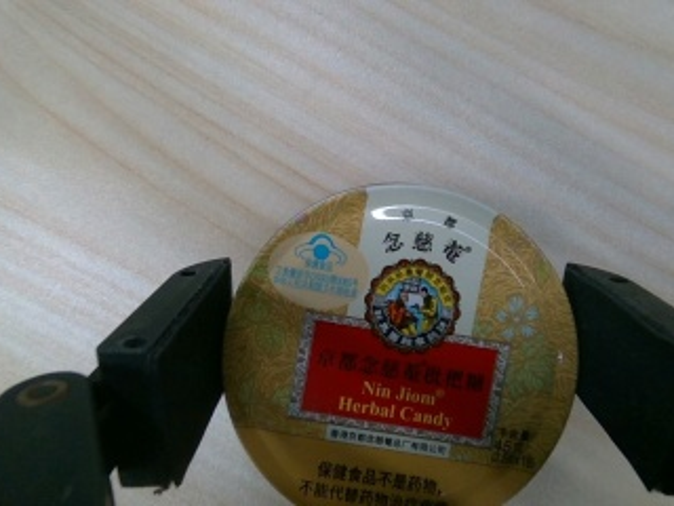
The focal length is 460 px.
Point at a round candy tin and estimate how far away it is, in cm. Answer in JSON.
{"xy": [401, 363], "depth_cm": 7.9}
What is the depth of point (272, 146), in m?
0.120
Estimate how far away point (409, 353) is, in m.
0.079
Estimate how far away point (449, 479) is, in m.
0.080
